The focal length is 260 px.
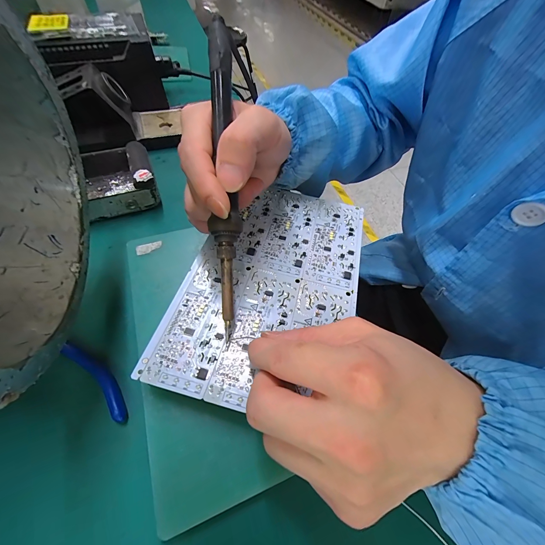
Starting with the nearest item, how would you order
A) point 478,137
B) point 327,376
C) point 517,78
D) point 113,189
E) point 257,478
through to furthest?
point 327,376, point 257,478, point 517,78, point 478,137, point 113,189

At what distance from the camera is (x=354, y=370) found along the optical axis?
0.101m

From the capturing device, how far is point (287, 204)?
26.2 cm

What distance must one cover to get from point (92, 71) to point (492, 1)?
0.379m

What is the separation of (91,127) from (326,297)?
0.415 metres

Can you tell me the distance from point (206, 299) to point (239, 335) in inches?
1.51

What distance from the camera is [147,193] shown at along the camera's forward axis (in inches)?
10.31

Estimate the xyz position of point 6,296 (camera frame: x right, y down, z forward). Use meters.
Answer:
(-0.165, 0.015, 0.160)

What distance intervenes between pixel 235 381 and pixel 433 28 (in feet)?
1.088

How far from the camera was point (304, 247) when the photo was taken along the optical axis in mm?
232

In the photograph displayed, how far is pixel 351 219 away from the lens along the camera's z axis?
256 mm

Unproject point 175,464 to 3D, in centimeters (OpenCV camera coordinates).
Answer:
(-5.8, 11.5, 15.4)

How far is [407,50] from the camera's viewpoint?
25.7cm

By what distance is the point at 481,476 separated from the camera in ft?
0.361

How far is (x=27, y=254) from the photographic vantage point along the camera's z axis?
0.178 meters

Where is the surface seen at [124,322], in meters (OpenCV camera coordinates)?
(-0.121, 0.041, 0.210)

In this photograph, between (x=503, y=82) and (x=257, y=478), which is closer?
(x=257, y=478)

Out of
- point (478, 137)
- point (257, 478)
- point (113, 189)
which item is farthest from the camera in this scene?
point (113, 189)

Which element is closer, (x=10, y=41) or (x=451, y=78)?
(x=10, y=41)

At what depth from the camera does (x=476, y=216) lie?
8.69 inches

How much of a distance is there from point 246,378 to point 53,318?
0.433ft

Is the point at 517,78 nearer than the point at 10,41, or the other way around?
the point at 10,41

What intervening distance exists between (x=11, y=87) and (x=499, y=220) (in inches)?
12.99
